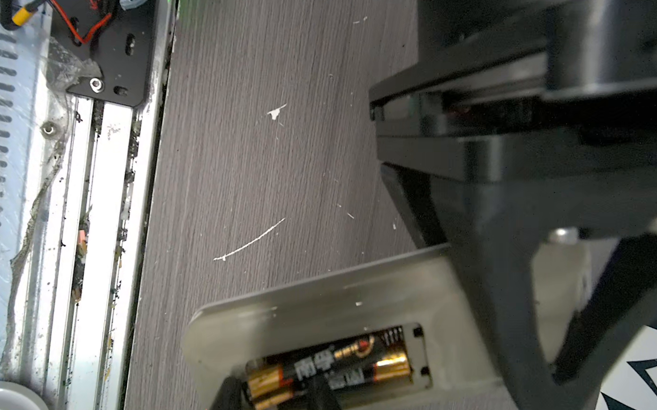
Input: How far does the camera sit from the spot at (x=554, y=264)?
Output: 4.1 in.
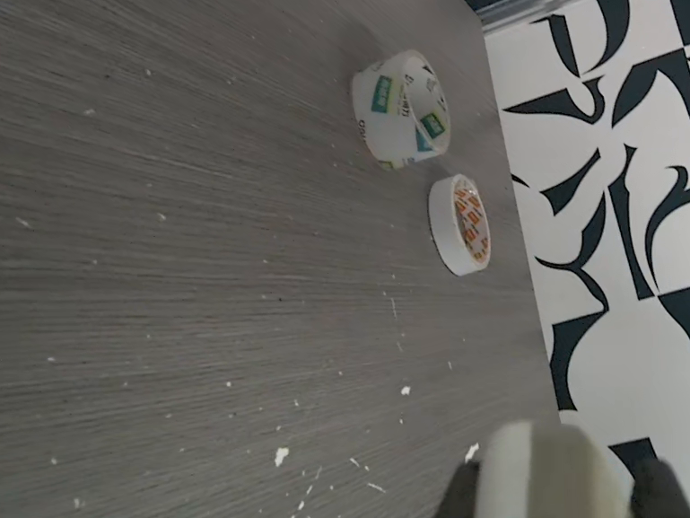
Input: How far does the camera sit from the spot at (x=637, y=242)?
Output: 31.0 in.
